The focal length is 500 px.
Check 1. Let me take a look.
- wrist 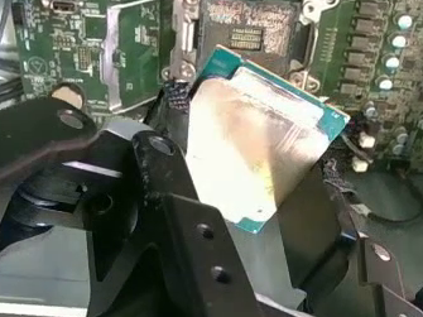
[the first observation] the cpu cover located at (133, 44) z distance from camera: 12.4 inches.
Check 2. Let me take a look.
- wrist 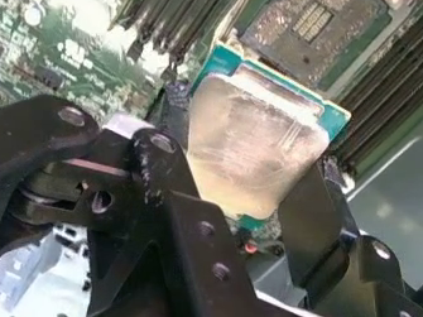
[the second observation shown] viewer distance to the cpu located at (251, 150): 5.8 inches.
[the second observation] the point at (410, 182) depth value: 10.9 inches.
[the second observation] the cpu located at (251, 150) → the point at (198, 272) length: 3.0 inches.
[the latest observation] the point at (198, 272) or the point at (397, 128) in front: The point at (198, 272).
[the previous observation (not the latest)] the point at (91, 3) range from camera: 11.9 inches.
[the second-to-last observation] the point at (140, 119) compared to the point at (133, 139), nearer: The point at (133, 139).
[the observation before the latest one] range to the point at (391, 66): 12.3 inches.
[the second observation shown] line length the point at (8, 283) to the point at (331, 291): 8.9 inches.
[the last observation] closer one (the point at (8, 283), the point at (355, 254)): The point at (355, 254).
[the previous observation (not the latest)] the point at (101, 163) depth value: 4.2 inches.
